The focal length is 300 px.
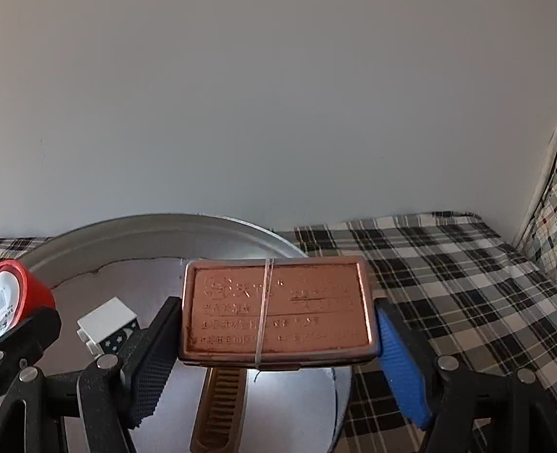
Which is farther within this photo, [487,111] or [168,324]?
[487,111]

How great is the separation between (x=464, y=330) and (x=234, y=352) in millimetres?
219

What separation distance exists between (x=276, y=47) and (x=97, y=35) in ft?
0.679

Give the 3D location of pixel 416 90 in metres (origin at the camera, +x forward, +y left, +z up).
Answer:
(0.315, -0.173, 0.168)

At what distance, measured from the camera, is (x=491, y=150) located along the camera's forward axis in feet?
1.205

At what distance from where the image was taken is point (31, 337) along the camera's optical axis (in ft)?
0.294

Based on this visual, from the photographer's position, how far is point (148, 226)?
254 mm

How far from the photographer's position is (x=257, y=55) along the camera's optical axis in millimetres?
279

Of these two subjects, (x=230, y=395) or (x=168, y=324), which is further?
(x=230, y=395)

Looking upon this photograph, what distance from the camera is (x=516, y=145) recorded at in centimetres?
36.8

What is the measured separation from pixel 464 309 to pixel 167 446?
10.57 inches

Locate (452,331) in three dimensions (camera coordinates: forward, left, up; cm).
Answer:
(21.4, -15.1, -9.1)

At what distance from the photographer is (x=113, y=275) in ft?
0.815

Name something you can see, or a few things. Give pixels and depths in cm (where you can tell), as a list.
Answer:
- red tin (7,301)
- brown comb (218,417): 13.5 cm
- flat copper-coloured tin (275,310): 10.3 cm

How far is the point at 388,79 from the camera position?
30.6 centimetres

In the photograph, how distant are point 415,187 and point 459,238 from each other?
94 mm

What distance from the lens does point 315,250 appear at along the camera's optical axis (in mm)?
334
